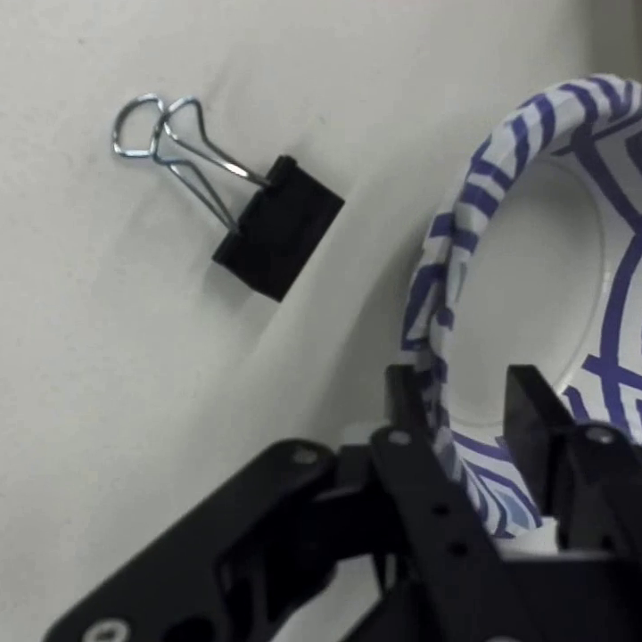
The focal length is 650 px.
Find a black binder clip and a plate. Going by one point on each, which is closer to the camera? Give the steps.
Black binder clip: at (263, 252), depth ≈ 16.8 cm
Plate: at (592, 144), depth ≈ 21.7 cm
Depths: 16.8 < 21.7
Closer: black binder clip
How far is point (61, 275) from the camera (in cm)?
15.1
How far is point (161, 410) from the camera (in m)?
0.176
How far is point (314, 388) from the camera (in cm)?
20.4
